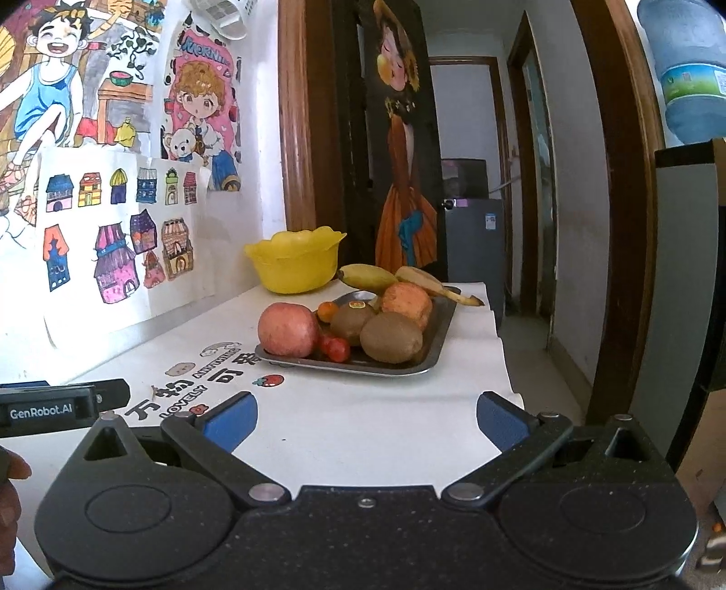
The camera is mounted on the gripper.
Query: What's the distance from my viewpoint to the metal tray at x=433, y=350?
Result: 33.8 cm from the camera.
Query: Is the orange fruit at x=407, y=304 more than 80 cm from where the picture was taken?
Result: nope
Query: How far is the surface at x=512, y=178 from the red apple at x=289, y=329?
Result: About 249.3 cm apart.
Query: From the camera's point of view, which is nearer: the surface at x=184, y=230 or the yellow bowl at x=295, y=263?
Result: The surface at x=184, y=230 is nearer.
Query: Please report the distance between the lens and the red apple at x=289, y=329.
Result: It's about 34.8 cm away.
Query: What's the camera's distance to the surface at x=650, y=338?
Result: That's 61.7 cm.
